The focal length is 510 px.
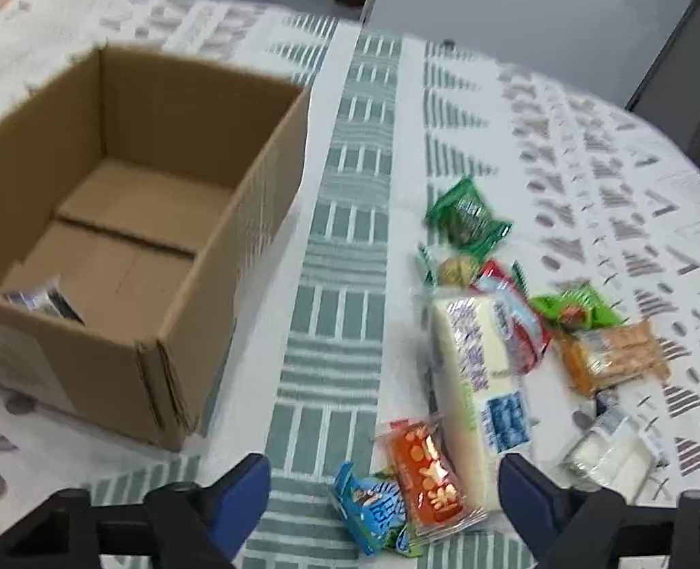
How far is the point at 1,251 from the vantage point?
247 mm

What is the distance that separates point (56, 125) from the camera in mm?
269

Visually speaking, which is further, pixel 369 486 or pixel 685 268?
pixel 685 268

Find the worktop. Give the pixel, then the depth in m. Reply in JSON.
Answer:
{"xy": [339, 268], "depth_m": 0.329}

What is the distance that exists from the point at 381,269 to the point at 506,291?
8.3cm

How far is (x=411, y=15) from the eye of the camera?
4.665ft

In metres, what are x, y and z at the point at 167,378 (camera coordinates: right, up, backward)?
(-0.065, -0.032, -0.170)

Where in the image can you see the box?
(120, 323)

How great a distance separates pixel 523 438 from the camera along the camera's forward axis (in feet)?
0.802

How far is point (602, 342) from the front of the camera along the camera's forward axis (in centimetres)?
30.8

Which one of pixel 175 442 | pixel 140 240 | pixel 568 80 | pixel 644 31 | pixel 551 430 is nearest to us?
pixel 175 442

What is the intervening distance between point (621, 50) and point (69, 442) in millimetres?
1750

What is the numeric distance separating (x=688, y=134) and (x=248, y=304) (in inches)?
54.82

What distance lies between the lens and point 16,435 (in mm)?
211

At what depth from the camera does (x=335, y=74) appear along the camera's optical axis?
51.1cm

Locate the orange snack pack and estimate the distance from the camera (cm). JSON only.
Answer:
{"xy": [432, 486], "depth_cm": 22.2}

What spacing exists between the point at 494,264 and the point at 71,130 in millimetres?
290

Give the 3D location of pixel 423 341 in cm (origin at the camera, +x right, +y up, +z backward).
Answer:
(4.4, -3.4, -30.2)

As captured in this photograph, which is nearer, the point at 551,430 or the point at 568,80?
the point at 551,430

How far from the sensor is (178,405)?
185mm
